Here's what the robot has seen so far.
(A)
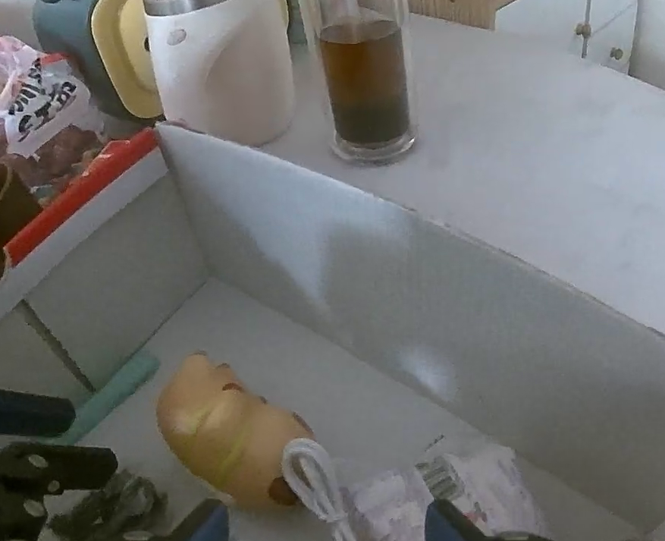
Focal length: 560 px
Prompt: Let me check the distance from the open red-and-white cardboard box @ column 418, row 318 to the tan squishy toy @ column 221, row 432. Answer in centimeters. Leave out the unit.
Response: 9.0

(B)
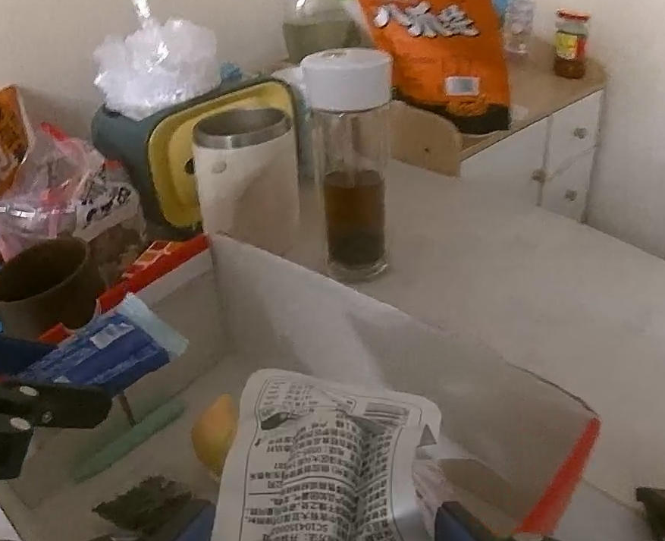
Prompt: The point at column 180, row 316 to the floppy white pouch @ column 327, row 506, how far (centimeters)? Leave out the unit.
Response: 27.5

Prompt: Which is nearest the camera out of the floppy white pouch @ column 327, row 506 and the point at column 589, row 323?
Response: floppy white pouch @ column 327, row 506

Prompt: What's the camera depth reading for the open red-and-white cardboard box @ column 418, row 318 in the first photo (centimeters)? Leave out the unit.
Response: 22.1

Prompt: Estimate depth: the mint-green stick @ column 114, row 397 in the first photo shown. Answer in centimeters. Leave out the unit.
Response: 28.2

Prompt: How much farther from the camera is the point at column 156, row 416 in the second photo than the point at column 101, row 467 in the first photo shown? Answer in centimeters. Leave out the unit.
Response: 18.7

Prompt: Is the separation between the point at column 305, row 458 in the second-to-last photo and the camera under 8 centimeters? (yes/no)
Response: No

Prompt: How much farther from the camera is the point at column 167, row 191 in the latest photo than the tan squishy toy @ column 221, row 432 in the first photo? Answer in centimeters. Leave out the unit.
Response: 33.2

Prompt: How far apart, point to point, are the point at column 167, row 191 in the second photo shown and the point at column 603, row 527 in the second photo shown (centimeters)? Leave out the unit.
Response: 47.6

